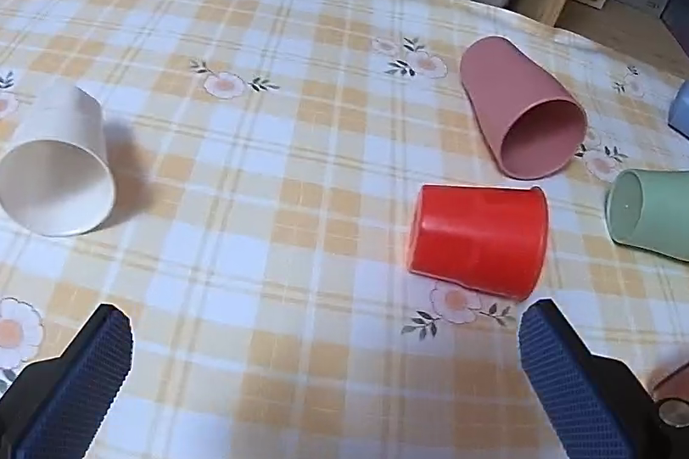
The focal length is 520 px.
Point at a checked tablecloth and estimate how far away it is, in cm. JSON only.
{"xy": [242, 192], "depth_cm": 30.7}
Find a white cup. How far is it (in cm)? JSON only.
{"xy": [59, 164], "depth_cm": 25.4}
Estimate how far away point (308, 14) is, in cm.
46.4
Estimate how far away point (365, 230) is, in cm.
30.5
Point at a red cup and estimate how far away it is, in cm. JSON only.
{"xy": [479, 240], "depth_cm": 25.2}
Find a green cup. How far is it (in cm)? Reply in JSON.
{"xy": [679, 215], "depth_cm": 29.7}
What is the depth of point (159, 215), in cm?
28.4
